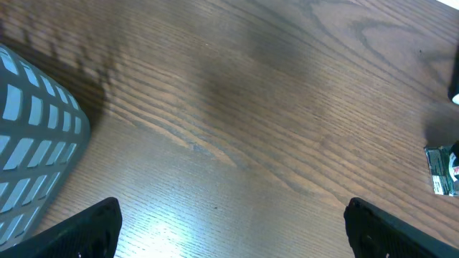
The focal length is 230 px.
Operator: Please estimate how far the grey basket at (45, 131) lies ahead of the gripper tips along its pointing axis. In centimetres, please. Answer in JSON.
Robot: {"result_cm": 9.4}
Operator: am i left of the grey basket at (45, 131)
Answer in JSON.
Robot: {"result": false}
